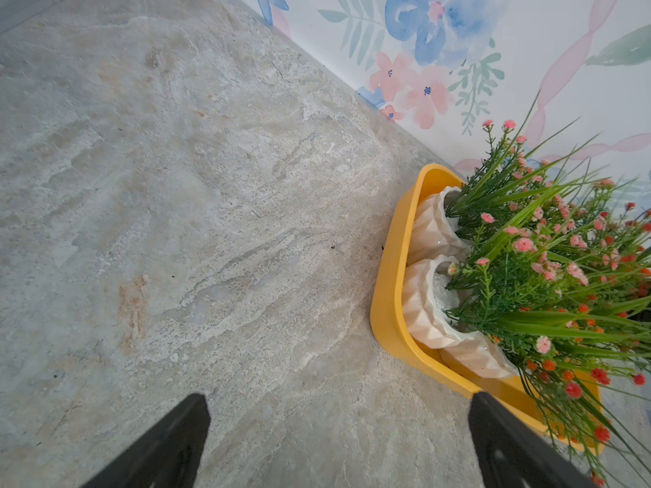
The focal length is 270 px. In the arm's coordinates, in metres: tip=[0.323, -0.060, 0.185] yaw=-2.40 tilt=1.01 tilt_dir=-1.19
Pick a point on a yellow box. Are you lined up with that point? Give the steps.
Yellow box: pixel (387, 322)
Going straight down, the gripper lands at: (243, 394)
Error right in the picture ≈ 0.114 m
Error up in the picture ≈ 0.057 m
Picture right, in the arm's axes = (cos(yaw), sin(yaw)) = (cos(-2.40), sin(-2.40)) = (-0.737, -0.675)
Picture up, in the arm's axes = (-sin(yaw), cos(yaw)) = (0.675, -0.737)
Move = error right × picture right + error up × picture up = 0.114 × (-0.737, -0.675) + 0.057 × (0.675, -0.737) = (-0.046, -0.119) m
Goal = tip + move = (0.323, -0.060) + (-0.046, -0.119) = (0.277, -0.179) m
Length of the move = √((-0.046)² + (-0.119)²) = 0.128 m
Lined up (within 0.02 m)? 0.128 ≥ 0.02, so no
